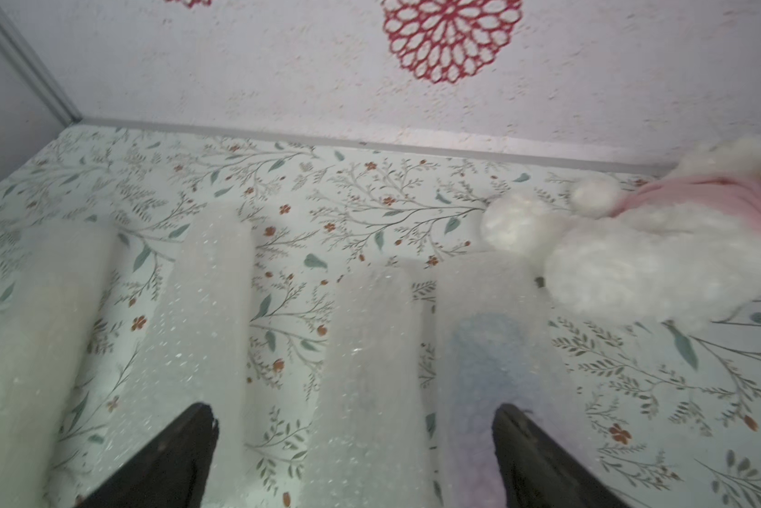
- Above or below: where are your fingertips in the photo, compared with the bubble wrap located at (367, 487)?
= above
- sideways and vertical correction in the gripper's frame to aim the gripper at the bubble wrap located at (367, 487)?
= 8 millimeters right; 117 millimeters down
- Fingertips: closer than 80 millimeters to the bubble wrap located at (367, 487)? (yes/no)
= no
